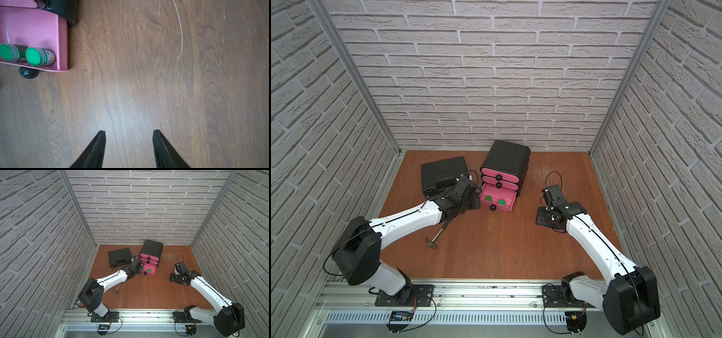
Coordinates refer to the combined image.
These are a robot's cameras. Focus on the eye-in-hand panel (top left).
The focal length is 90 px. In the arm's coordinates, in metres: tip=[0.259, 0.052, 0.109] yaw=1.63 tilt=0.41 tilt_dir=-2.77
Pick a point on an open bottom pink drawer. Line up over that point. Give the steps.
Open bottom pink drawer: at (33, 27)
Going straight down, the gripper lands at: (137, 105)
Error right in the image ≈ -0.239 m
Error up in the image ≈ 0.157 m
Image right, in the arm's axes = (cos(yaw), sin(yaw)) = (cos(1.63), sin(1.63)) = (-0.059, 0.998)
Image up, in the arm's axes = (-sin(yaw), cos(yaw)) = (-0.998, -0.059)
Move = error right × image right + error up × image up = -0.239 × (-0.059, 0.998) + 0.157 × (-0.998, -0.059) = (-0.143, -0.248) m
Target = tip + move = (0.259, 0.052) + (-0.143, -0.248) = (0.116, -0.196) m
Distance to move = √((-0.143)² + (-0.248)²) = 0.286 m
Lined up already (within 0.02 m)? 0.286 ≥ 0.02, so no
